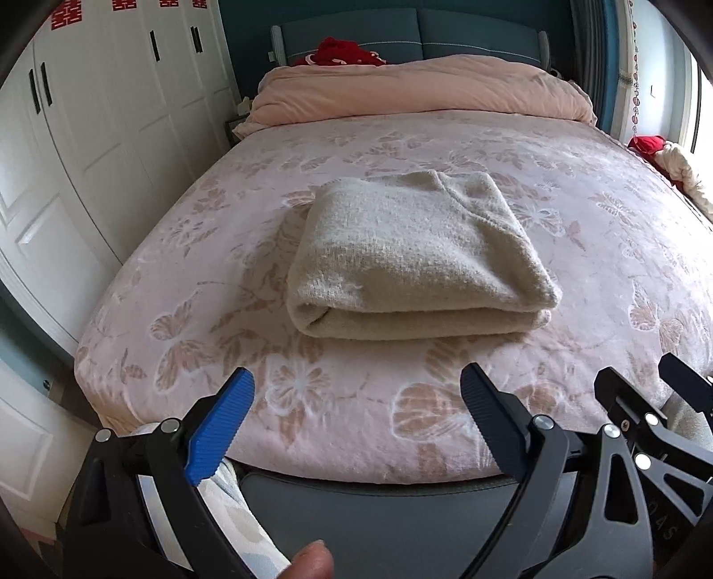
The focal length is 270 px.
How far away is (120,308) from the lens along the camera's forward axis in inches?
12.47

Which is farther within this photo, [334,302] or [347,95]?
[347,95]

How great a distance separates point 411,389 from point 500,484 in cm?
12.1

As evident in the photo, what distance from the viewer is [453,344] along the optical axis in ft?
0.755

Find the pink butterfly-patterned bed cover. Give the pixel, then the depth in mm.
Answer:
[579,249], 289 mm

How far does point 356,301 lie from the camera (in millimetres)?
214

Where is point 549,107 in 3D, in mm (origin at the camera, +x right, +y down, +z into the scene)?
(934, -875, 847)

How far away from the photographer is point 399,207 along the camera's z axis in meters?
0.271

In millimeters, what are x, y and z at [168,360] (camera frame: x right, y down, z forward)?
(-209, 80, 249)

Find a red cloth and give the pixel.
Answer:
[343, 51]

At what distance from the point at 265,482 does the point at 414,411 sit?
147mm

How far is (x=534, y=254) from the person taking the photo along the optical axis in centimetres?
20.0

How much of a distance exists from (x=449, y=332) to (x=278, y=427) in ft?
0.546

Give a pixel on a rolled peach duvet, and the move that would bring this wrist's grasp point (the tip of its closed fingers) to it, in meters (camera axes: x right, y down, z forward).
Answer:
[419,93], offset (0.235, -0.749, 0.670)

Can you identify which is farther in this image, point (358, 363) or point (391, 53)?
point (391, 53)

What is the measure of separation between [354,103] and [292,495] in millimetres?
1053

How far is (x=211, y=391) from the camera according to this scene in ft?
0.735

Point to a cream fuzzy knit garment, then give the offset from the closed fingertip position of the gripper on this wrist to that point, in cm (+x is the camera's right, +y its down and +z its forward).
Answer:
(414, 258), offset (4.6, -5.8, 7.8)

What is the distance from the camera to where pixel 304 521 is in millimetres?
162

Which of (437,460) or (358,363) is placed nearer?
(437,460)

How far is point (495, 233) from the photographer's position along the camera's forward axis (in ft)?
0.731
